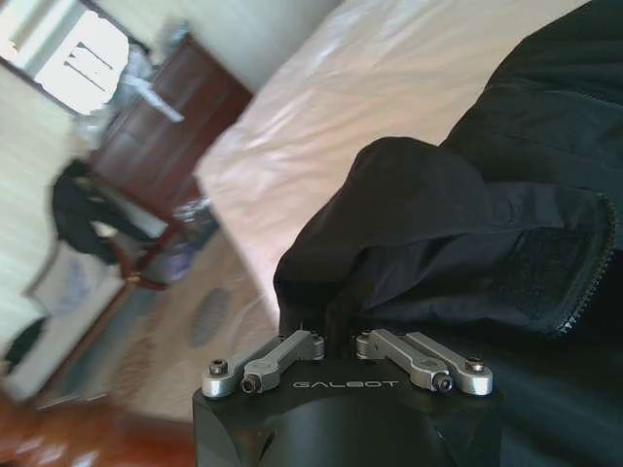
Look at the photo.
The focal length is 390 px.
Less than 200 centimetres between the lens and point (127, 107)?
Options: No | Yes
No

